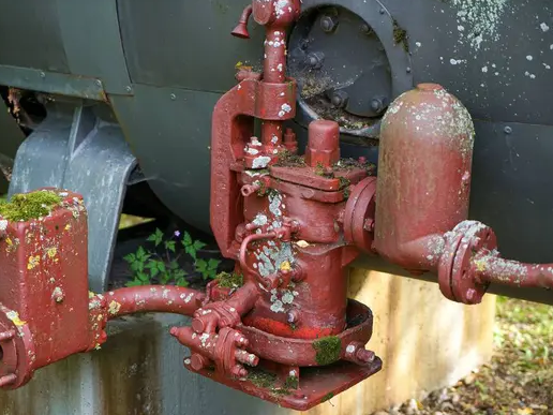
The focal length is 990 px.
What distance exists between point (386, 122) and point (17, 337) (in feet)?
3.41

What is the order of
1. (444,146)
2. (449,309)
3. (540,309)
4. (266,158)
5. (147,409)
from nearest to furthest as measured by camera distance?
(444,146) → (266,158) → (147,409) → (449,309) → (540,309)

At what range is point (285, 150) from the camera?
8.77 feet

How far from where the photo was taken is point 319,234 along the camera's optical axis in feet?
8.35

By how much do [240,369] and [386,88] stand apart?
82 centimetres

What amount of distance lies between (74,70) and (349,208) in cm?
116

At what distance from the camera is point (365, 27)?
8.44ft

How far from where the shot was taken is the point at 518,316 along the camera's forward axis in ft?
16.7

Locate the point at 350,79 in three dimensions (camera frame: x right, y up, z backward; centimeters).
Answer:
(20, 34, -267)

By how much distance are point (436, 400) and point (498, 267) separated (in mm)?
2217

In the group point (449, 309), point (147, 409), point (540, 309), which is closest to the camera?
point (147, 409)

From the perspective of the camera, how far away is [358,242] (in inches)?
99.1

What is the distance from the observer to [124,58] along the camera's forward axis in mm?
3072

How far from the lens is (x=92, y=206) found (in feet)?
10.8

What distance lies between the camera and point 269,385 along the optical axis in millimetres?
2645

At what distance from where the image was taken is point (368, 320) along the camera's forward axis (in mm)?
2768

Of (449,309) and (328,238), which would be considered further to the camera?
(449,309)

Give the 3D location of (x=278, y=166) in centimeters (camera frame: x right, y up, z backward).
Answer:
(0, 11, -259)

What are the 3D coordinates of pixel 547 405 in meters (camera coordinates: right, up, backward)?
(1.13, -0.83, -4.13)

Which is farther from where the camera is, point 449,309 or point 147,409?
point 449,309

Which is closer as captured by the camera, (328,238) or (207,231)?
(328,238)

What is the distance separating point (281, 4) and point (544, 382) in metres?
2.49

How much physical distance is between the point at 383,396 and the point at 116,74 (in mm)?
1823
